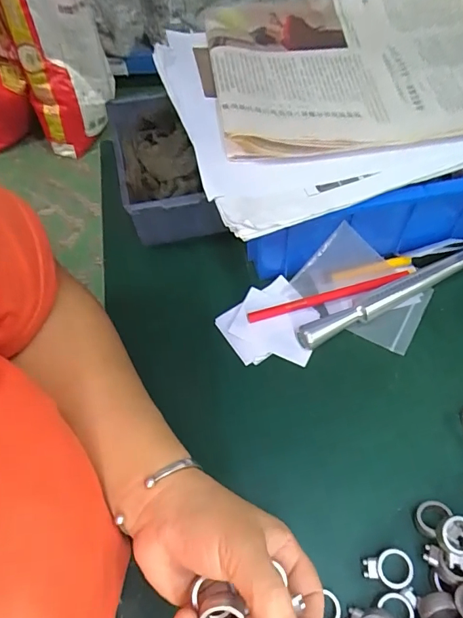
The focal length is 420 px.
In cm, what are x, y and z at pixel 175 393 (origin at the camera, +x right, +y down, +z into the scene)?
(-4.6, 7.7, 36.2)

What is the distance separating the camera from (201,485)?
0.225m

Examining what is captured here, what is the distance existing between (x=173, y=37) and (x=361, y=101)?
214 millimetres

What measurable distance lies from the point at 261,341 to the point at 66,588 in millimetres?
231

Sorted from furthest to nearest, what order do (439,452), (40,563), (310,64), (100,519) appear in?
(310,64) → (439,452) → (100,519) → (40,563)

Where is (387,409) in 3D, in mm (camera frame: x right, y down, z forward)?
(133, 87, 332)

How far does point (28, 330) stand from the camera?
256mm

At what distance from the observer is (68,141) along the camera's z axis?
196.5 cm

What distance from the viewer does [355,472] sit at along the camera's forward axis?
0.305 m

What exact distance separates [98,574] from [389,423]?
0.780ft

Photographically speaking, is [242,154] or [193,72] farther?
[193,72]

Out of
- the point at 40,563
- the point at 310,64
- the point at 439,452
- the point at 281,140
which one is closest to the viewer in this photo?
the point at 40,563

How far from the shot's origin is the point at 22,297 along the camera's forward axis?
24.4cm

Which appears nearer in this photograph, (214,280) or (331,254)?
(331,254)

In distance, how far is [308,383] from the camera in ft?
1.153

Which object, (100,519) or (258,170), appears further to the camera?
(258,170)

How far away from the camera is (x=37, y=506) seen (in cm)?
17.8

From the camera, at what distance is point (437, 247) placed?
0.390 m

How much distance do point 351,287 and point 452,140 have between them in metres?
0.137

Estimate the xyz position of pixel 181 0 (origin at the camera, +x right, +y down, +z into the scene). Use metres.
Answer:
(-0.213, -1.438, 2.414)

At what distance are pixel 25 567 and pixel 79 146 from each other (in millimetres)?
1994

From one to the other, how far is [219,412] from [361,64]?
0.321m

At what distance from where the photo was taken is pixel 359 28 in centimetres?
41.5
